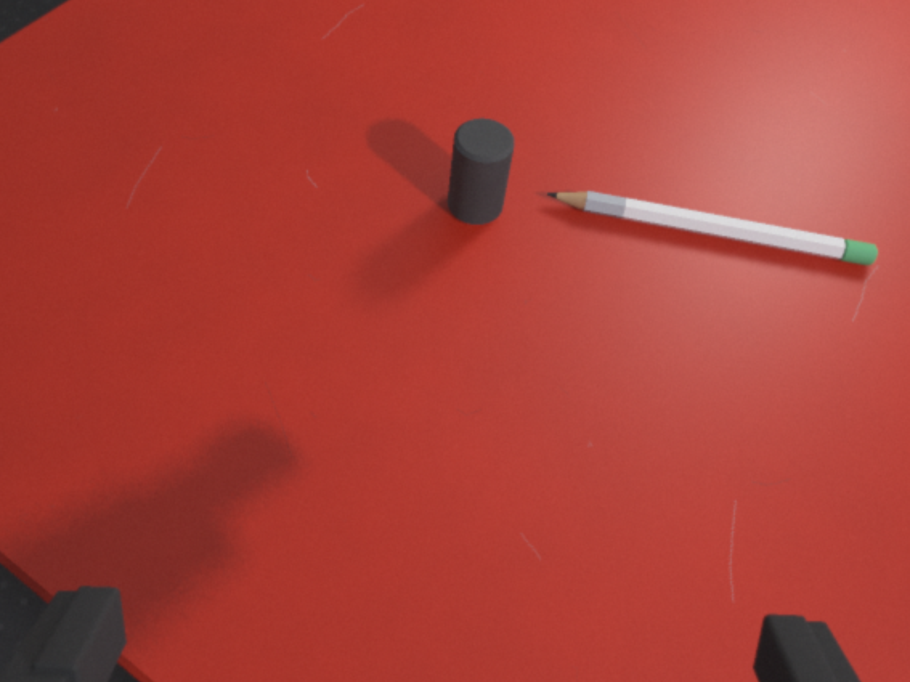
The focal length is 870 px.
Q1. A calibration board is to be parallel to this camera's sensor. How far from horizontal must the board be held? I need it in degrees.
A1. 32°

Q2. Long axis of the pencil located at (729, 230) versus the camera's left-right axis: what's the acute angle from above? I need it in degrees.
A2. 11°

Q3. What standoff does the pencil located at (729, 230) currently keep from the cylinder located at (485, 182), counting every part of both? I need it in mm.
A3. 17 millimetres

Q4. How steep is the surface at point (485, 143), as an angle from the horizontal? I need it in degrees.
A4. 0°

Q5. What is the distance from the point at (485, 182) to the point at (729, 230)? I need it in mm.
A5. 97 millimetres

